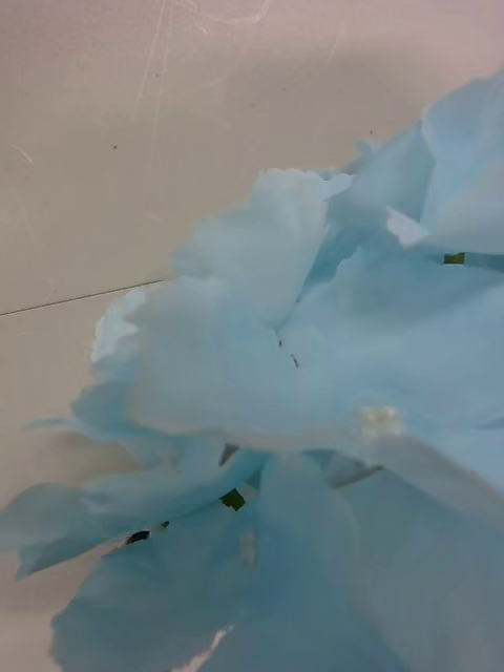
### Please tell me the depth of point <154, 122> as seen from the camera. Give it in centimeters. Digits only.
9.3

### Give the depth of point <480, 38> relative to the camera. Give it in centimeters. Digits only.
10.4

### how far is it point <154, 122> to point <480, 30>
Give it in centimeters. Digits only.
8.6

